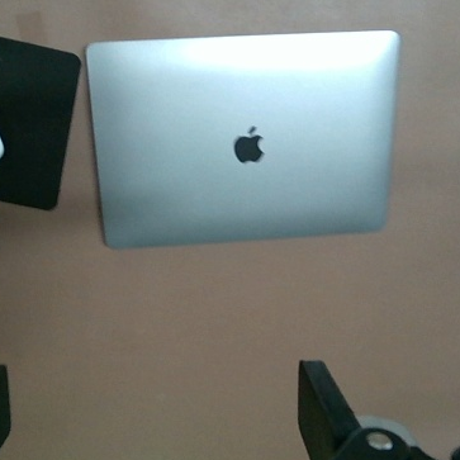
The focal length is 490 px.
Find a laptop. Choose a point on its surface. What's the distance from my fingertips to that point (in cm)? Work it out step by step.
Where the fingertips would meet: at (156, 373), depth ≈ 16.4 cm
Laptop: at (232, 138), depth ≈ 49.4 cm
Ahead = object depth - fingertip depth = 49.4 - 16.4 = 33.0 cm
Right of the fingertips ≈ 5.5 cm
Down from the fingertips ≈ -11.2 cm
Distance = sqrt(ahead^2 + right^2 + down^2) = sqrt(33.0^2 + 5.5^2 + (-11.2)^2) = 35.3 cm
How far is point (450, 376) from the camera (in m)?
0.61
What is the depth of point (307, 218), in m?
0.53
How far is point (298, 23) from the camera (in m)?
0.47
